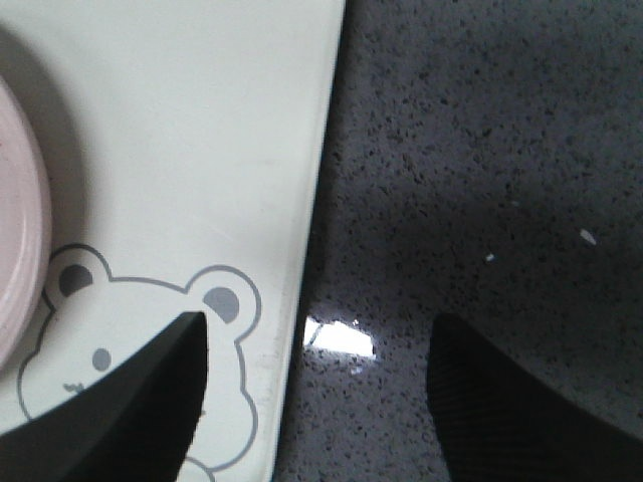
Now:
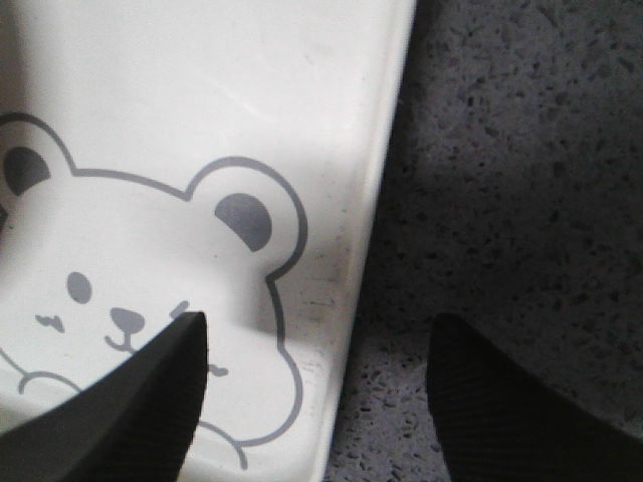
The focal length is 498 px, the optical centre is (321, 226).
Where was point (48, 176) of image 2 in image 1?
[91, 283]
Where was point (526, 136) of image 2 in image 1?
[378, 248]
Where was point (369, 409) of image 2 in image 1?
[302, 431]
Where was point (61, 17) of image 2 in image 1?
[115, 187]
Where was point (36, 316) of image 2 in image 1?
[64, 385]
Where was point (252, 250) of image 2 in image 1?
[226, 323]
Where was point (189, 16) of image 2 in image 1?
[194, 188]
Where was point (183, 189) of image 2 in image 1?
[183, 286]
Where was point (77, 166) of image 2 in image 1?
[113, 275]
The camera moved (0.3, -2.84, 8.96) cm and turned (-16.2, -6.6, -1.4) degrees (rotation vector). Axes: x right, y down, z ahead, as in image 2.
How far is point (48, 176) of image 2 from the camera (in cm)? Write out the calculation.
Match in image 1: (91, 283)
Lens distortion: small
Corrected for the turn = (91, 283) rotated by (16.2, 6.6, 1.4) degrees = (156, 137)
Shift in x = 156 - 48 = 108 px
Pixels from centre = 156 - 321 = -165 px
Depth = (focal length × move right - pixels from centre × move ahead) / shift = (498 × 0.3 - (-165) × 8.96) / 108 = (149.4 - (-1478.4)) / 108 = 1627.8 / 108 = 15.1 cm
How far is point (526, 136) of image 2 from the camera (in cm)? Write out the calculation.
Match in image 1: (378, 248)
Lens distortion: small
Corrected for the turn = (378, 248) rotated by (16.2, 6.6, 1.4) degrees = (441, 106)
Shift in x = 441 - 526 = -85 px
Pixels from centre = 441 - 321 = 120 px
Depth = (focal length × move right - pixels from centre × move ahead) / shift = (498 × 0.3 - 120 × 8.96) / (-85) = (149.4 - 1075.2) / (-85) = -925.8 / (-85) = 10.9 cm
